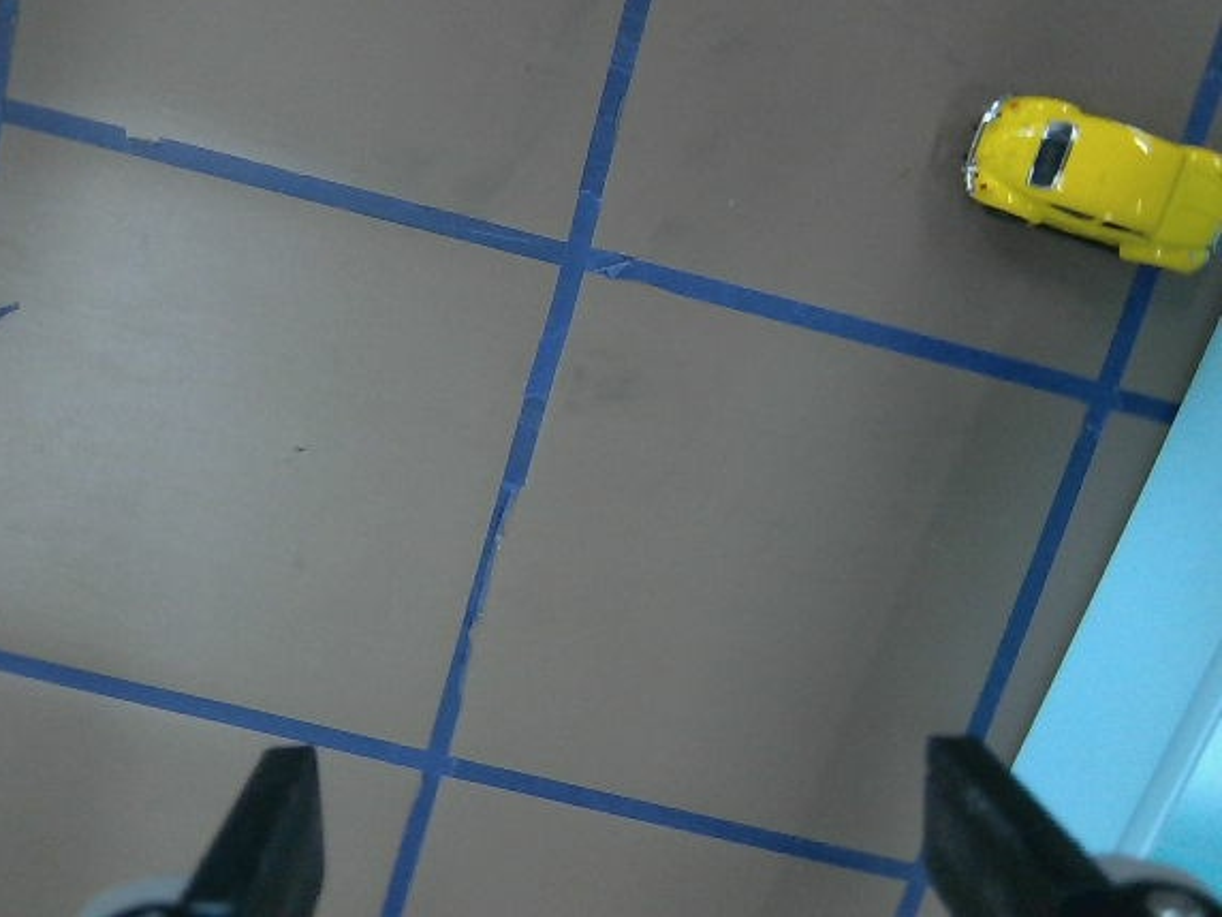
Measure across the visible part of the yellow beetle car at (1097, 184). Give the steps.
Physical size ≈ 4.4 cm
Edges: (1080, 235), (1118, 122)
Apparent size = sqrt((1118 - 1080)^2 + (235 - 122)^2) = 119 px
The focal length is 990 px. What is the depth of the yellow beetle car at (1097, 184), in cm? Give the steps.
Distance from the camera = focal length * physical size / apparent size = 990 * 4.4 / 119 = 36.6 cm
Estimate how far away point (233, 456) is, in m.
0.430
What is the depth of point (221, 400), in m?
0.425
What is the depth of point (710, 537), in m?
0.439
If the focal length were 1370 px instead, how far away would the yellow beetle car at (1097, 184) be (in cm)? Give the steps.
Distance from the camera = focal length * physical size / apparent size = 1370 * 4.4 / 119 = 50.7 cm
